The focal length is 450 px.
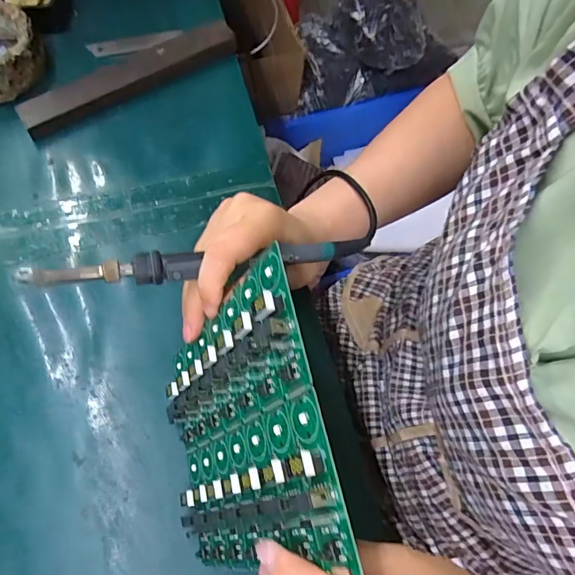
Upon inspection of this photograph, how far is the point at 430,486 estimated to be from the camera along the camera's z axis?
1.139 ft

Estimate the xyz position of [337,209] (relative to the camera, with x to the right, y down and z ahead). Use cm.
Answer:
(3.5, -5.7, 34.7)

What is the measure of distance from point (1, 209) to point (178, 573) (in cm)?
30.8

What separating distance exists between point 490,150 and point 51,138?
34.0cm

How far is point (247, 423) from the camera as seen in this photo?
8.74 inches

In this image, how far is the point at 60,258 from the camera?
33.7 centimetres

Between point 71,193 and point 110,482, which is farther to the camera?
point 71,193

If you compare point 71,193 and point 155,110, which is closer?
point 71,193

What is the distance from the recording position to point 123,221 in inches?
14.10

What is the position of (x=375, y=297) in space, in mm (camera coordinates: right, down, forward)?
(87, 12, 470)

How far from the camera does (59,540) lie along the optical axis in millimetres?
256

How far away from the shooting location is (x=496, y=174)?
0.824 feet

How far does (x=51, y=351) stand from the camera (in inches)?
12.03

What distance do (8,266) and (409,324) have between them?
13.01 inches

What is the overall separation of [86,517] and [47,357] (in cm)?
11.4

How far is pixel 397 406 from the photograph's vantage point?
366mm

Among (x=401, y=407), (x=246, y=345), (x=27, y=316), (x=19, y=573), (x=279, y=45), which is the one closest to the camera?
(x=246, y=345)

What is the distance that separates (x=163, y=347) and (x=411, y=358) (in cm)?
20.3

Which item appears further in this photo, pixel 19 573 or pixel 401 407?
pixel 401 407

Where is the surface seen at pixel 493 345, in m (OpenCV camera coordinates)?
(0.088, 0.026, 0.209)

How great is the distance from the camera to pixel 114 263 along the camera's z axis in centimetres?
24.1

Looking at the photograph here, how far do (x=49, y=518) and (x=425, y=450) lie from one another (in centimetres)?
26.9

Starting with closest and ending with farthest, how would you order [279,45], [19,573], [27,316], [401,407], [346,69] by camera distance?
[19,573]
[27,316]
[401,407]
[279,45]
[346,69]
